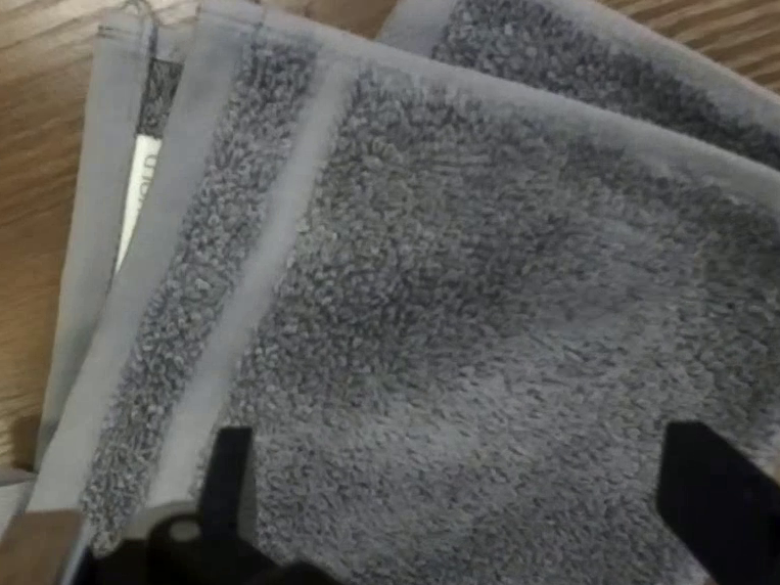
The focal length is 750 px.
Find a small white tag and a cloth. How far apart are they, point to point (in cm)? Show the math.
Small white tag: pixel (145, 144), depth ≈ 18.8 cm
Cloth: pixel (472, 277), depth ≈ 19.2 cm
Offset across the image ≈ 8.9 cm
Depth offset = 19.2 - 18.8 = 0.4 cm
Straight-line distance = √(offset across the image² + depth offset²) = √(8.9² + 0.4²) = 8.9 cm
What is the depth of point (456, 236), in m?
0.19
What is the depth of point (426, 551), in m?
0.22
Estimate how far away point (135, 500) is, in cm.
21.1
